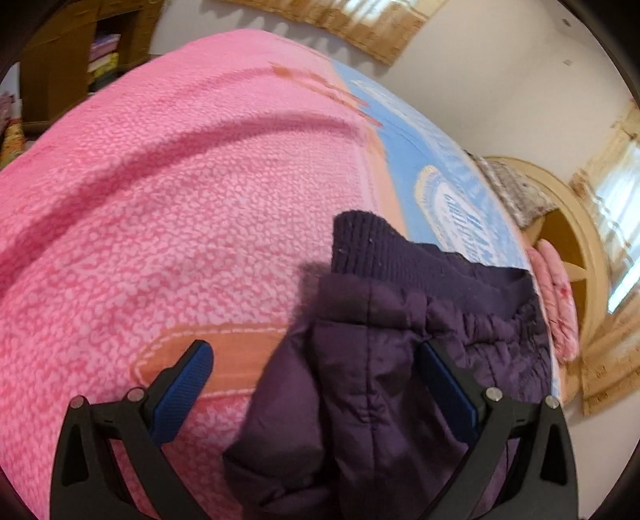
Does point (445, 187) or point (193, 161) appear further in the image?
point (445, 187)

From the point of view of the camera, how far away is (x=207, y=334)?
10.0cm

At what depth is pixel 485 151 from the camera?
4.990 feet

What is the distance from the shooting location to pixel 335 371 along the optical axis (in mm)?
94

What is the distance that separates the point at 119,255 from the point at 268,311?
3.19 inches

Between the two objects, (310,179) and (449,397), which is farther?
(310,179)

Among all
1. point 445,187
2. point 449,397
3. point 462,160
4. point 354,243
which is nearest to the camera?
point 449,397

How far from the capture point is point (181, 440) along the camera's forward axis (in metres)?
0.073

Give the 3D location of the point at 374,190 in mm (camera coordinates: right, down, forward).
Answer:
(66, -91, 251)

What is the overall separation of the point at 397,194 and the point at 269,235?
0.676ft

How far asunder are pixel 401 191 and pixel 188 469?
33.8 cm

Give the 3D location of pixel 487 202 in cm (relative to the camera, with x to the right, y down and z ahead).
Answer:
(61.5, -25.6, 69.0)

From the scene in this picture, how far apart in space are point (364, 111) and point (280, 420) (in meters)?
0.522

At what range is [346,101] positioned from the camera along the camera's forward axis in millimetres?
389

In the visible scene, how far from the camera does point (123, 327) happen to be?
81mm

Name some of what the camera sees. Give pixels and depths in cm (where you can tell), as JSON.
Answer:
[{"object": "dark purple padded jacket", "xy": [380, 360], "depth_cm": 9.6}, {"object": "pink pillow", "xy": [561, 304]}, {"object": "pink fleece blanket", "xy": [180, 200], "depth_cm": 12.1}, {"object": "bedding", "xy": [440, 172], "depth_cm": 47.3}, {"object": "wooden headboard", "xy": [580, 240]}]

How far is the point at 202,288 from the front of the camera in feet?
0.352

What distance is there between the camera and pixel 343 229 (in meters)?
0.129
